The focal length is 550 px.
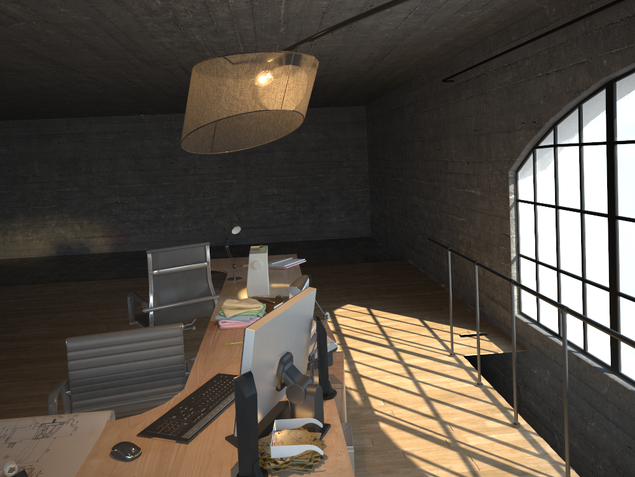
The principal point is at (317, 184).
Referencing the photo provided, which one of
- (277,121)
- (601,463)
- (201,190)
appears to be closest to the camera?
(277,121)

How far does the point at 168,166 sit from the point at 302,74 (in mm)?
9397

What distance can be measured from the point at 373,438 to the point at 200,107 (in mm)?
2282

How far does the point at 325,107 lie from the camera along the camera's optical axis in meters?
10.6

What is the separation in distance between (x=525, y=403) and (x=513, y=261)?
1.11m

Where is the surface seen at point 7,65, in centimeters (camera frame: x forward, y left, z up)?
(489, 277, 107)

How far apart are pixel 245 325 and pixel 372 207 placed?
8.01 metres

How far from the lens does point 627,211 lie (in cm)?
1828

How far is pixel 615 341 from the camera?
10.6 feet

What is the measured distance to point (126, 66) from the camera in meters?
5.23

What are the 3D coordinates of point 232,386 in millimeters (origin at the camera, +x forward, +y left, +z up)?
(2029, 316, -743)

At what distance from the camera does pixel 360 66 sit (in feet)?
19.4

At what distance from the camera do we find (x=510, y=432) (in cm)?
303

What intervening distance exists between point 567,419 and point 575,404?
124 centimetres

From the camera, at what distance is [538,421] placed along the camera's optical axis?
4124mm

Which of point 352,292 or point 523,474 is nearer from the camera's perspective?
point 523,474

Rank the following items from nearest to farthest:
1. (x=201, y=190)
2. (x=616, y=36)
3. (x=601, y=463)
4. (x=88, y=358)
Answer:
(x=88, y=358) < (x=616, y=36) < (x=601, y=463) < (x=201, y=190)

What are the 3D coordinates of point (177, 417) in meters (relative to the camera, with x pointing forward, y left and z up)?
(1.80, 0.46, -0.76)

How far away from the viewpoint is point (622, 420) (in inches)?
122

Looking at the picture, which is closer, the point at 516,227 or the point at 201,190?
the point at 516,227

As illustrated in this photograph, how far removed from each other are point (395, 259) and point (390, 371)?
485 centimetres

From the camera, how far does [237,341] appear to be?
8.34 ft

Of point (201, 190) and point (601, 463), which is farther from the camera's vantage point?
point (201, 190)
